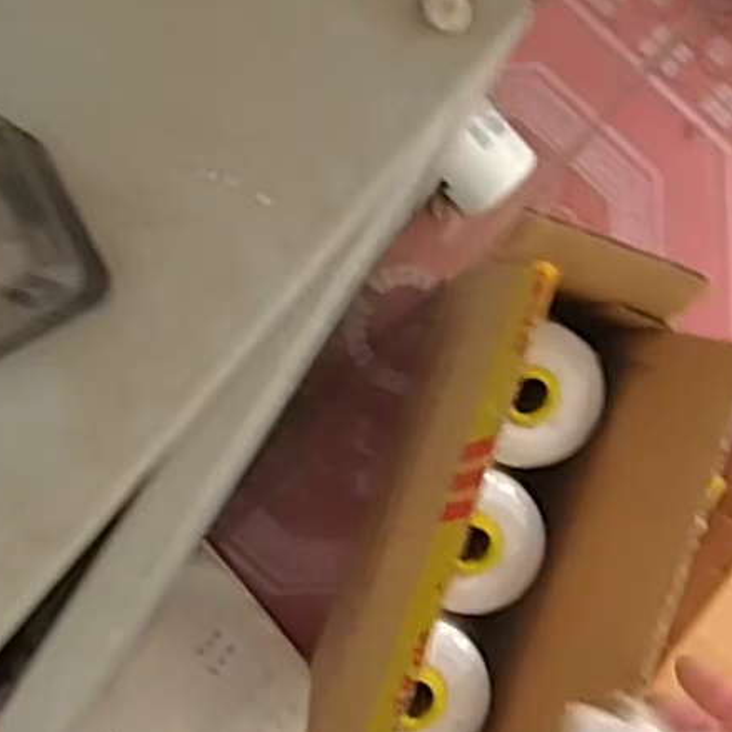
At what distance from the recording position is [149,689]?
67.6 cm

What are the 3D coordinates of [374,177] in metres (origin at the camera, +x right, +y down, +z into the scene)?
(0.003, -0.058, 0.318)

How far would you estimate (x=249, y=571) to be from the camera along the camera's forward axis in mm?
692

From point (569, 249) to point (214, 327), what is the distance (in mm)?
200

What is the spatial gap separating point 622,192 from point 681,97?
0.248 ft

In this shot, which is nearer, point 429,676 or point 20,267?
point 20,267

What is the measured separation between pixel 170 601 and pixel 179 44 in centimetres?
44.3

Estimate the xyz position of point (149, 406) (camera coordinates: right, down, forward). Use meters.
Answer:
(-0.065, 0.012, 0.315)

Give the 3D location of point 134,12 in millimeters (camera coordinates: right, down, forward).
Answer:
(-73, -112, 329)

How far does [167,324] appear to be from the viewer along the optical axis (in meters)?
0.316

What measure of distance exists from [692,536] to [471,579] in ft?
0.411

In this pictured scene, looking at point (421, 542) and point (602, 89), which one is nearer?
point (421, 542)

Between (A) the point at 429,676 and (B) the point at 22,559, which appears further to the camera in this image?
(A) the point at 429,676

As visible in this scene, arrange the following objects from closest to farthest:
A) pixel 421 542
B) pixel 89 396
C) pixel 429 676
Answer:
1. pixel 89 396
2. pixel 421 542
3. pixel 429 676

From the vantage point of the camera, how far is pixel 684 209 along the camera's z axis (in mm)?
703

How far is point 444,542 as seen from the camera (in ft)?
1.521

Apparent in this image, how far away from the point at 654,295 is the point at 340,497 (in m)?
0.306

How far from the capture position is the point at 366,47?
1.031 ft

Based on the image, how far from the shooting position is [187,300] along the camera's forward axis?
0.316m

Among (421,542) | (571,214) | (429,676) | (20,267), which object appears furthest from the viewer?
(571,214)

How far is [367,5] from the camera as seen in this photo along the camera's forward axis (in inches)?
12.41

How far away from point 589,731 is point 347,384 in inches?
15.56

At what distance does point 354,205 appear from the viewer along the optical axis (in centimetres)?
31.9
